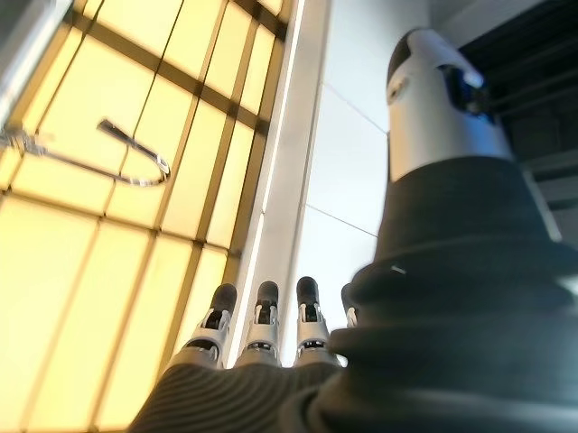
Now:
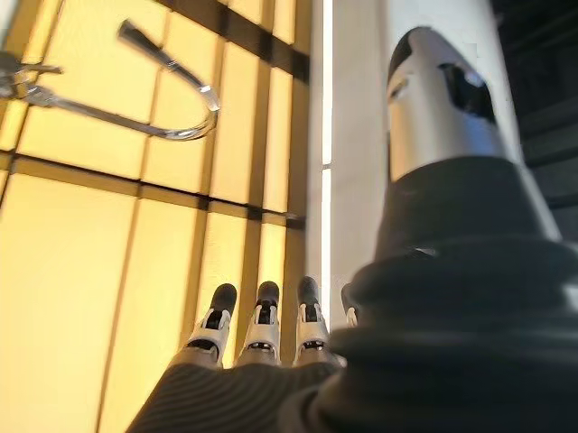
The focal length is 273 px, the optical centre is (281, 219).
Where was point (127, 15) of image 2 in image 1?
[112, 84]
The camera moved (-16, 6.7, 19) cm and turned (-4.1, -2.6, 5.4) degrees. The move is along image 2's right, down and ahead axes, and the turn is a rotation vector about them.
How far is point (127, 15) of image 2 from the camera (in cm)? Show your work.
Same point in image 1: (112, 84)
Lens distortion: small
With the camera's turn undone = (112, 84) rotated by (4.1, 2.6, -5.4) degrees = (110, 79)
Disparity in y = 79 − 15 = 64 px
Pixels from centre = 79 − 219 = -140 px
Depth = (focal length × move down − pixels from centre × move ahead) / disparity = (273 × 6.7 − (-140) × 19) / 64 = (1829.1 − (-2660)) / 64 = 4489.1 / 64 = 70.1 cm
